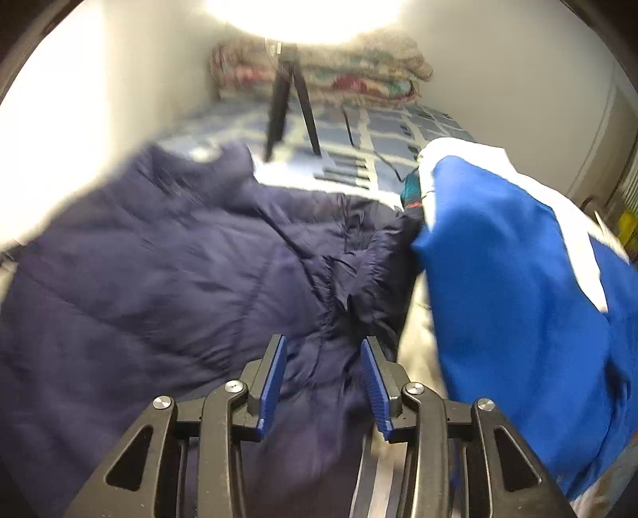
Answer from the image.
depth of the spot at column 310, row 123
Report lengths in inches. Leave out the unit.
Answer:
14.5
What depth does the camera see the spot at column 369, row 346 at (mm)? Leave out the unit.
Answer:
105
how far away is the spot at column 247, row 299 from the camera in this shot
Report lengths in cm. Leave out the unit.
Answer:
18.6
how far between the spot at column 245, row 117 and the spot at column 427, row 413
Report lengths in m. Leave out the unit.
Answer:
0.636
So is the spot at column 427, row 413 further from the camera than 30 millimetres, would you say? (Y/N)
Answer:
Y
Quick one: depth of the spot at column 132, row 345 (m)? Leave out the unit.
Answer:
0.141
